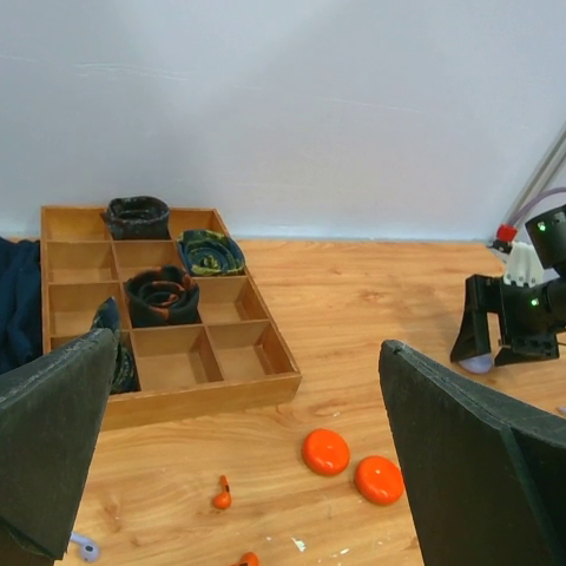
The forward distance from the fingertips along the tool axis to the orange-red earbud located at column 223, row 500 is 1.5 in.
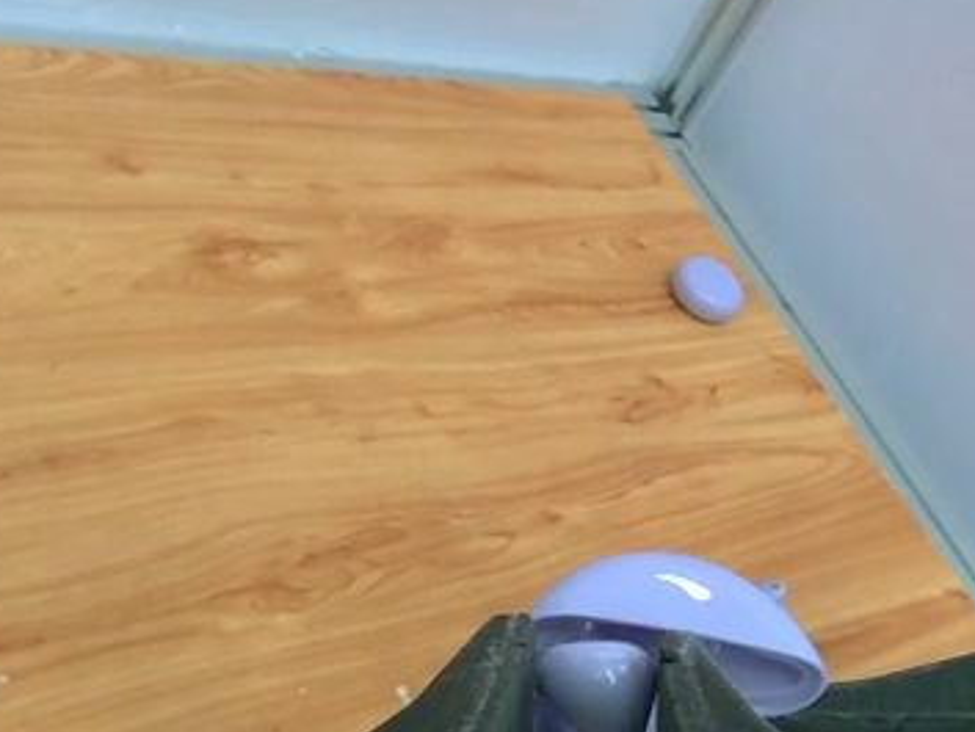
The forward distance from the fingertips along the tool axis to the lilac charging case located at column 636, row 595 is 0.3 in.
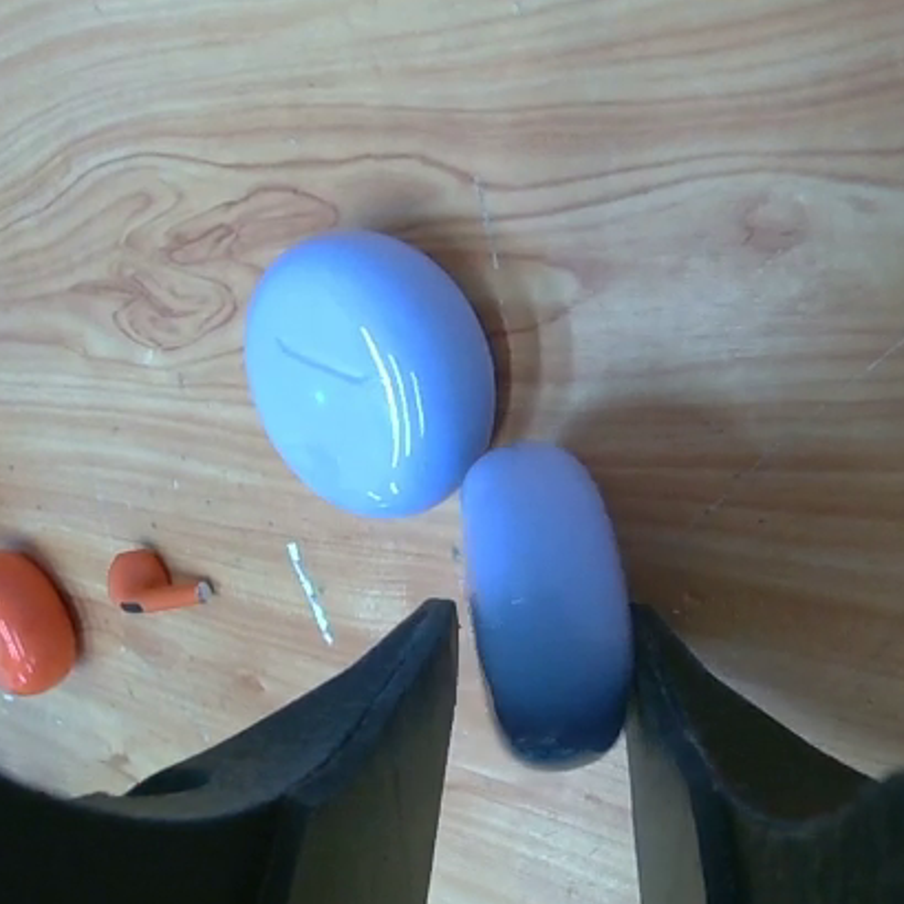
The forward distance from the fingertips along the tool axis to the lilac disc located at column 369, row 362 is 0.9 in.
